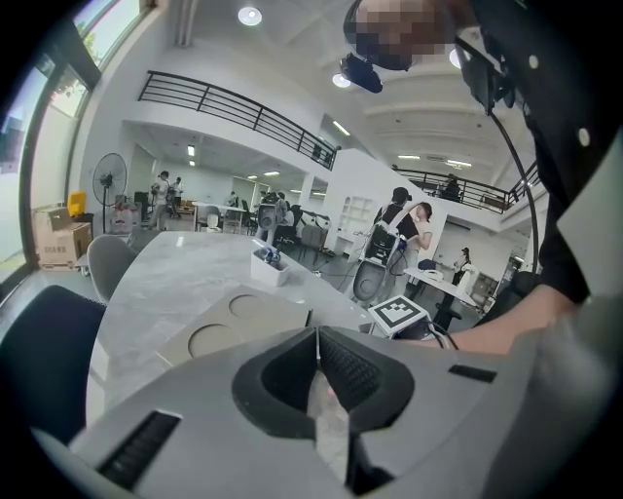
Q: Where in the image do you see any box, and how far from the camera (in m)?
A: (234, 326), 0.2 m
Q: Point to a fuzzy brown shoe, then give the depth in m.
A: I don't see the fuzzy brown shoe anywhere in the frame.
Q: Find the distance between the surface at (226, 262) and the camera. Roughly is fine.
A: 0.5 m
